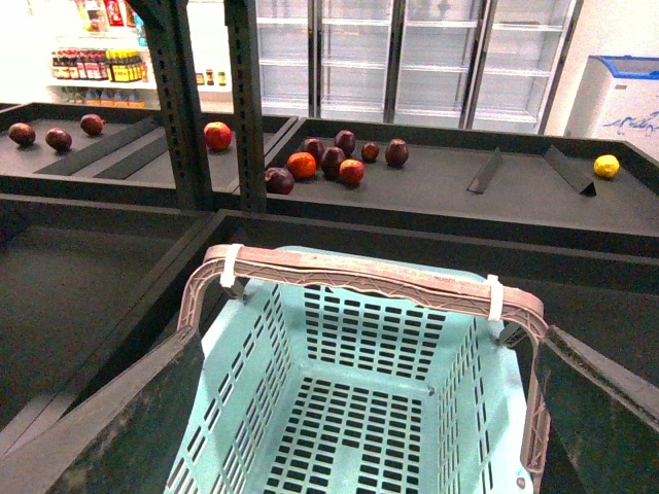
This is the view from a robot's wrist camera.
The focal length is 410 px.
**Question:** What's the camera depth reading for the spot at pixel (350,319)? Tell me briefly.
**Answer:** The depth is 21.8 in.

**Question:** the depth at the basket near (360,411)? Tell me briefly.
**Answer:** Roughly 21.7 in from the viewpoint.

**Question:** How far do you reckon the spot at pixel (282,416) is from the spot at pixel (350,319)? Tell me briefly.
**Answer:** 6.1 in or so.

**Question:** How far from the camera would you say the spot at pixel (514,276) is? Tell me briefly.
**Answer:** About 32.6 in from the camera.

